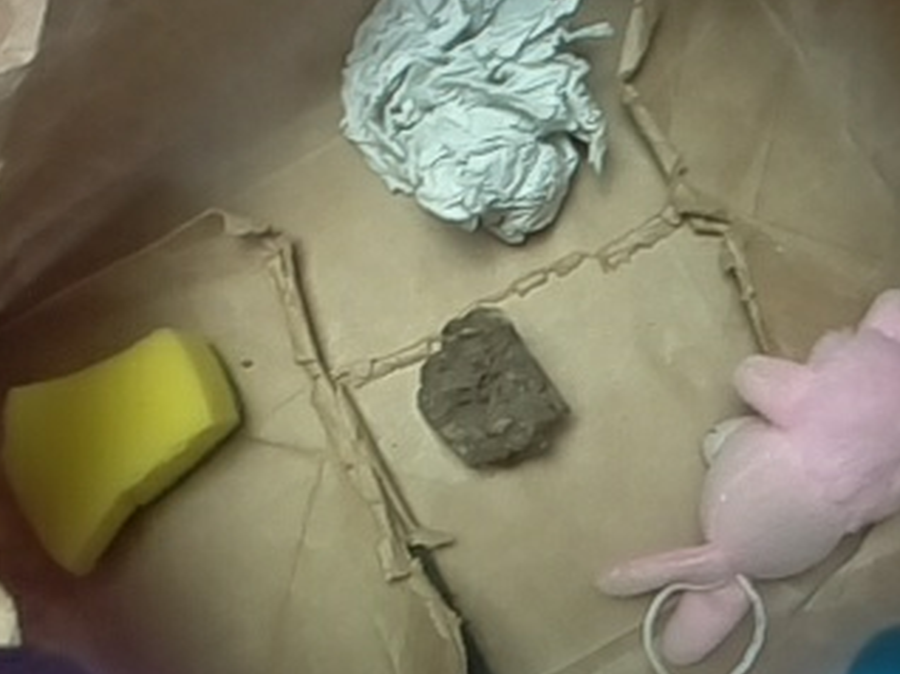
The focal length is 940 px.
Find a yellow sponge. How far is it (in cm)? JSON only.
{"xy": [114, 443], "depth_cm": 21.8}
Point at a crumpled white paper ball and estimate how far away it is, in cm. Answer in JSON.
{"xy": [476, 92], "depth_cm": 21.5}
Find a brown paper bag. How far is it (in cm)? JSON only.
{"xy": [159, 4], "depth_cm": 21.3}
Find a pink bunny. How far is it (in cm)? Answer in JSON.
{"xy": [830, 448], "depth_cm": 20.4}
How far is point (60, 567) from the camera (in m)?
0.235
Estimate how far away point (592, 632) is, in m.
0.238
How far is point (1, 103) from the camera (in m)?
0.158
